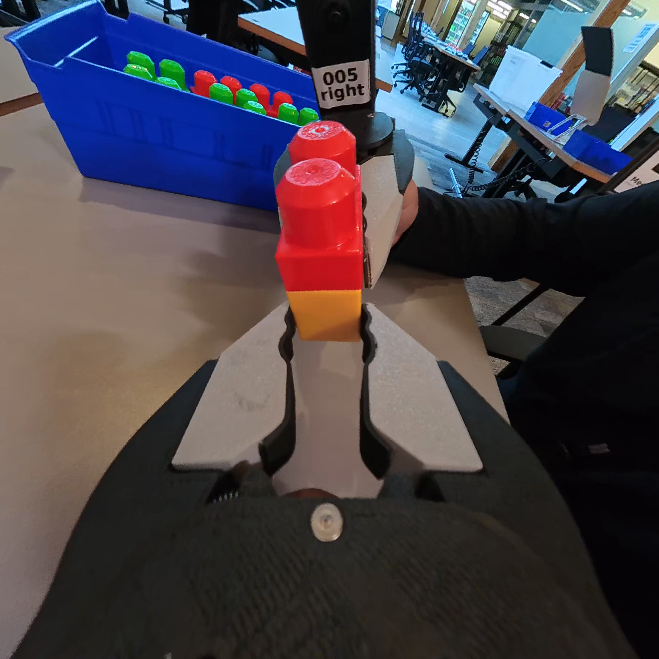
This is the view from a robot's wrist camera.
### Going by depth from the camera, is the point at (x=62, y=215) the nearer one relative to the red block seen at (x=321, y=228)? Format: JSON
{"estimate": false}

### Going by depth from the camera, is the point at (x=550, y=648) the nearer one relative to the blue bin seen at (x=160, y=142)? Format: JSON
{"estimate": true}

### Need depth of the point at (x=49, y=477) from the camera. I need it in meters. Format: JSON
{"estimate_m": 0.145}

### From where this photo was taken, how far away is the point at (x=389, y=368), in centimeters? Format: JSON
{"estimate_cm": 9.0}

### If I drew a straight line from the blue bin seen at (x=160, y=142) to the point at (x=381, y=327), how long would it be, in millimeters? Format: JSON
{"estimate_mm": 300}

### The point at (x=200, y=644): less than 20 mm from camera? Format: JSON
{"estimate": false}

